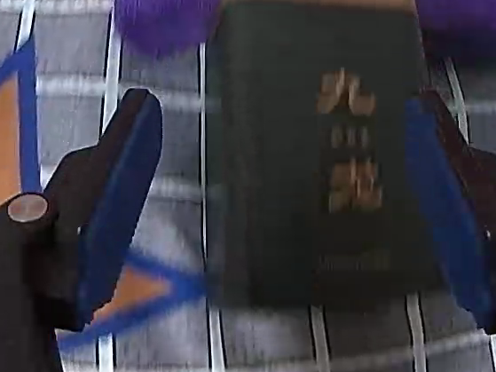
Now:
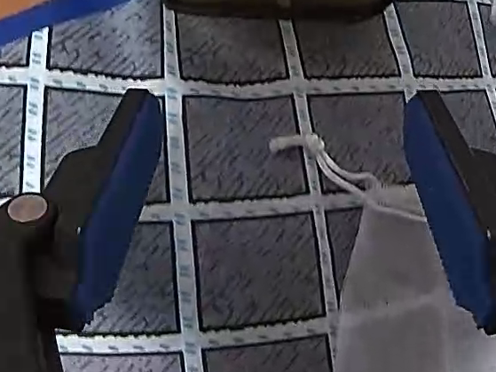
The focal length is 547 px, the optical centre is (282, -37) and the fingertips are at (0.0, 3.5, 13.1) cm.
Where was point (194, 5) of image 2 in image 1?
[236, 304]
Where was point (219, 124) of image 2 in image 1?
out of view
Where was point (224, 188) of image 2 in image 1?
out of view
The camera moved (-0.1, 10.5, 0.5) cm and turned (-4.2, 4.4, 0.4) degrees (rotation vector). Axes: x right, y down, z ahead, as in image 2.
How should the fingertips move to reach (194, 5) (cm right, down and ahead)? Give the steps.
Match in image 1: (236, 304)
Lens distortion: too large to triangulate
Depth by eye ≈ 18.0 cm
Right of the camera = (x − centre x) × depth / focal length = (194 − 282) × 18.0 / 547 = -2.9 cm
Down from the camera = (y − centre y) × depth / focal length = (5 − (-37)) × 18.0 / 547 = 1.4 cm
Offset = (right, down, depth) − fingertips = (-2.9, 1.4, 18.0) − (0.0, 3.5, 13.1) = (-2.9, -2.1, 4.9) cm
Between the fingers? no
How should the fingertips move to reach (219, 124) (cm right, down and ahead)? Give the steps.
Match in image 1: out of view, so can't triangulate
Depth by eye ≈ 16.3 cm
Right of the camera ≈ -1.9 cm
Down from the camera ≈ 5.0 cm
Offset = (right, down, depth) − fingertips = (-1.9, 5.0, 16.3) − (0.0, 3.5, 13.1) = (-1.9, 1.5, 3.2) cm
Between the fingers? no
